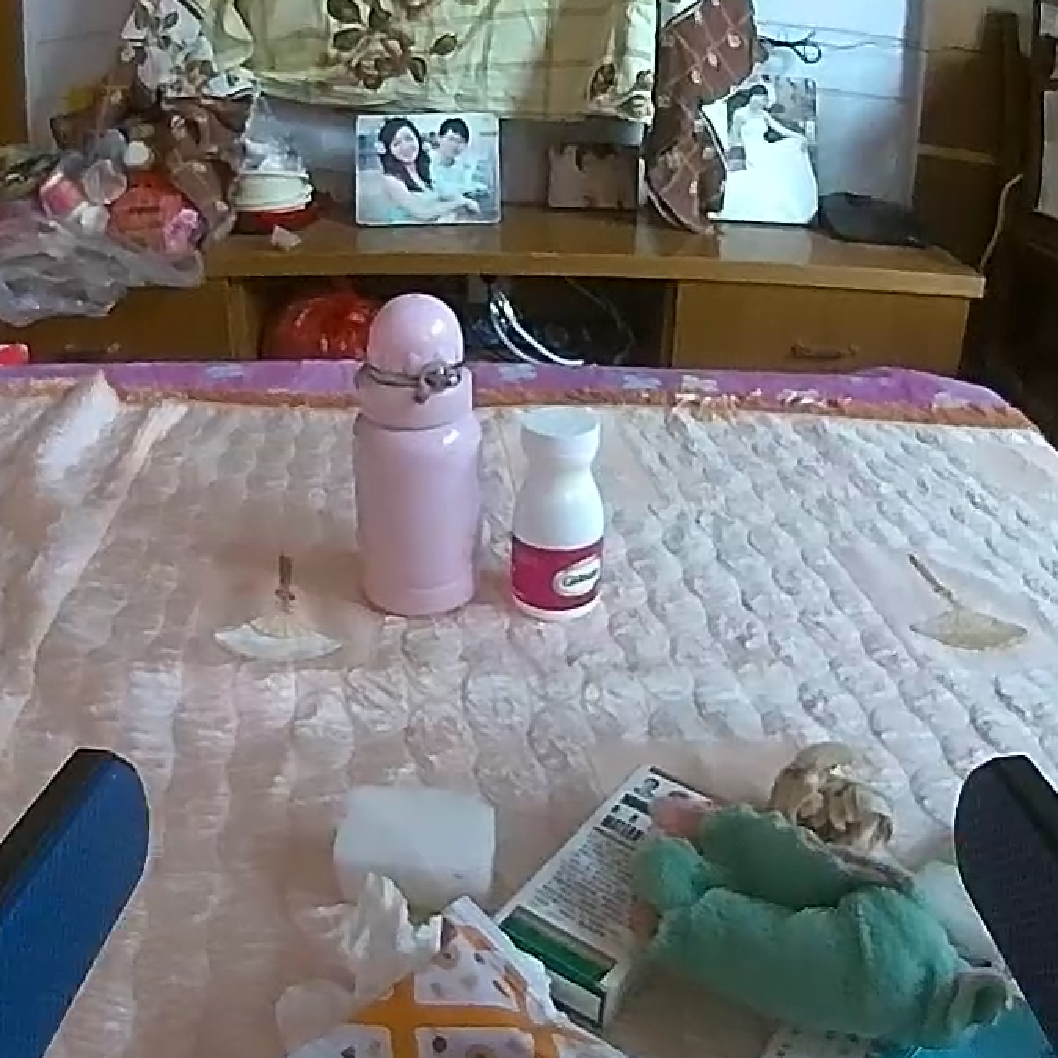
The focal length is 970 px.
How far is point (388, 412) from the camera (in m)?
0.472
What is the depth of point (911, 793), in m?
0.405
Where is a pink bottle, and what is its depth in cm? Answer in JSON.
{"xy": [421, 459], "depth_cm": 48.0}
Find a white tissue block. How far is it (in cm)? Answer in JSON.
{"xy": [413, 839], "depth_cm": 34.3}
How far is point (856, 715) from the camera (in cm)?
45.3
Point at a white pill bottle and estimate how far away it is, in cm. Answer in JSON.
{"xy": [559, 517], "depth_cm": 49.9}
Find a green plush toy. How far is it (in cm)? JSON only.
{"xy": [802, 914], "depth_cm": 27.8}
